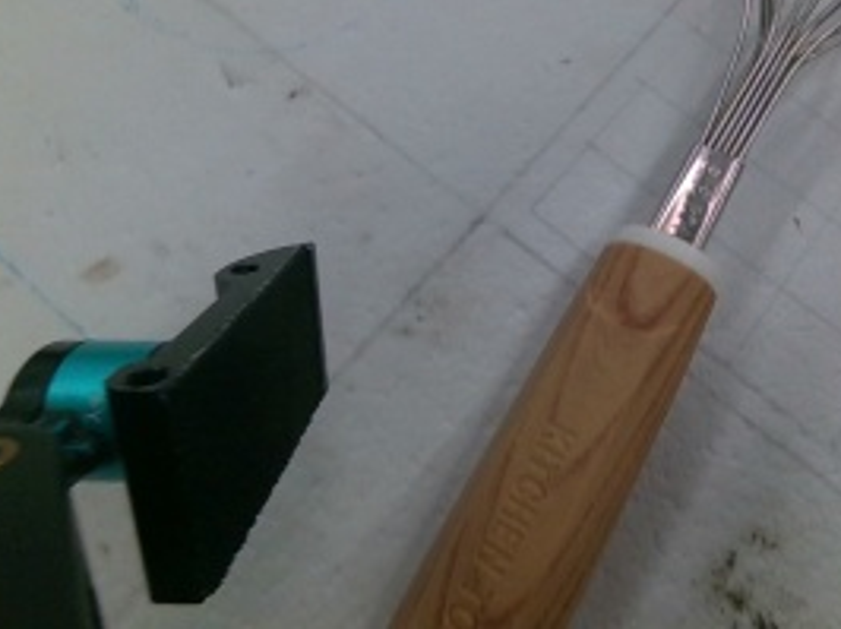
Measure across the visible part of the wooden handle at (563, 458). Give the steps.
Actual size ~ 2.1 cm
Opposite edges: (502, 424), (627, 493)
Size in the image = sqrt((627 - 502)**2 + (493 - 424)**2) = 143 px
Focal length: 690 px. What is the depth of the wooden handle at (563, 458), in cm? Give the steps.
Depth = focal length * actual size / size in the image = 690 * 2.1 / 143 = 10.1 cm
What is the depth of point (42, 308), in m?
0.12
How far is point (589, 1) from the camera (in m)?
0.15
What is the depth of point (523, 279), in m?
0.13
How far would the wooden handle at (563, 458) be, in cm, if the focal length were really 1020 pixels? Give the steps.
Depth = focal length * actual size / size in the image = 1020 * 2.1 / 143 = 15.0 cm
